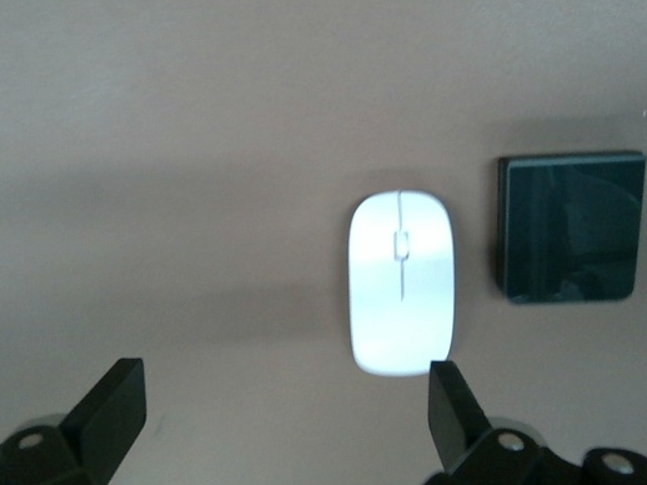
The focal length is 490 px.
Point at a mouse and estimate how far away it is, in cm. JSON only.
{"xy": [401, 254], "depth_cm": 25.7}
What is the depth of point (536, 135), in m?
0.263
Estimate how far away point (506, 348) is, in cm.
29.2
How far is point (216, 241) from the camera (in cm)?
28.9
